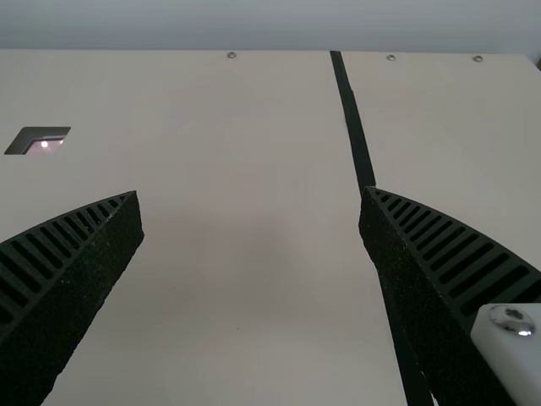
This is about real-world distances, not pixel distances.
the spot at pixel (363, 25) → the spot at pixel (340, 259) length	0.440 meters.
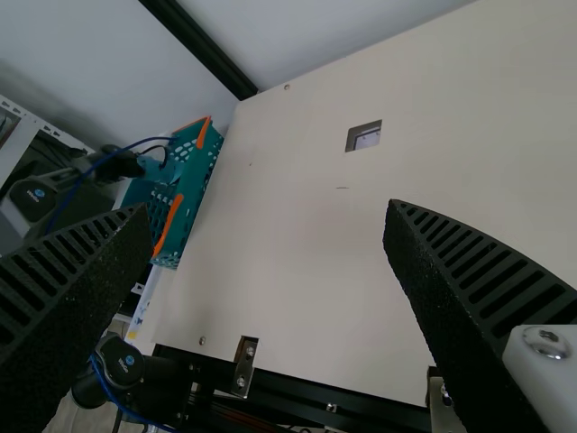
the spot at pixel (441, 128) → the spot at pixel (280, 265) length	0.311 meters.
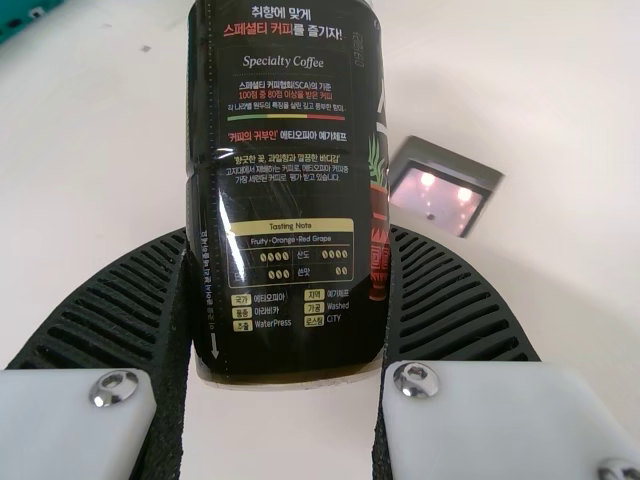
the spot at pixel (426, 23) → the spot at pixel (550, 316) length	0.233 meters.
